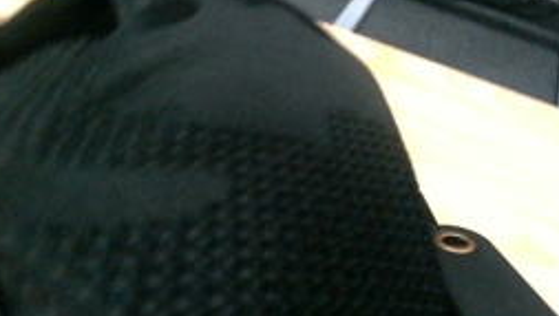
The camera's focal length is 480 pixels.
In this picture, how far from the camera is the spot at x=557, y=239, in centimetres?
Around 34.7 cm.
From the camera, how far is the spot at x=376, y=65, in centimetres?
The camera is 45.6 cm from the spot at x=376, y=65.
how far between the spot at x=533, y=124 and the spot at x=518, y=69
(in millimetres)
My estimate is 1325 mm.
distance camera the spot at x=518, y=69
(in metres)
The depth is 1.595 m.
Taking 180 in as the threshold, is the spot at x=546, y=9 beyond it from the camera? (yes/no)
no
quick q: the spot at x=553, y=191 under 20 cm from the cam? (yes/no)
no
